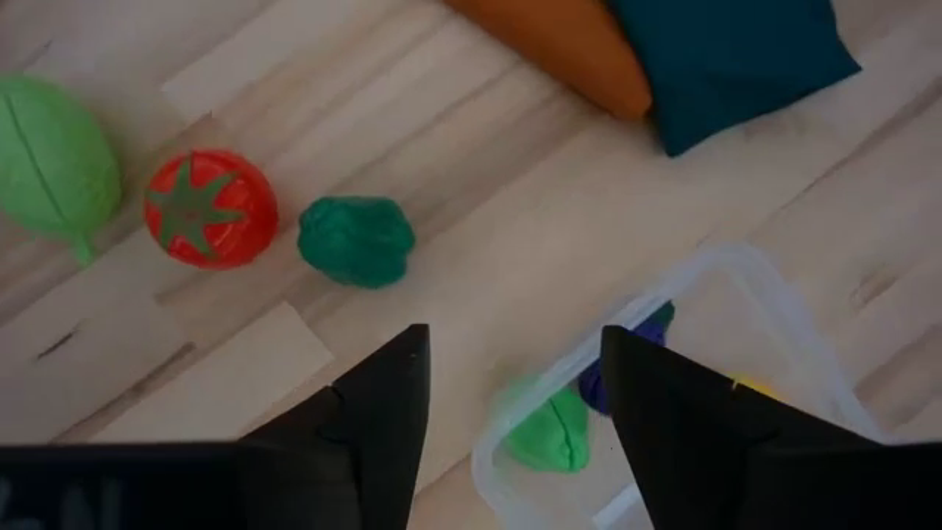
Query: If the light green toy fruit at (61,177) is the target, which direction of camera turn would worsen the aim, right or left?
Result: right
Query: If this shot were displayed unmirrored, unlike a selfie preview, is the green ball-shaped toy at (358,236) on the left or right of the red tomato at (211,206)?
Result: right
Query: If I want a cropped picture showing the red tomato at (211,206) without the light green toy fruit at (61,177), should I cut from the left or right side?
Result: left
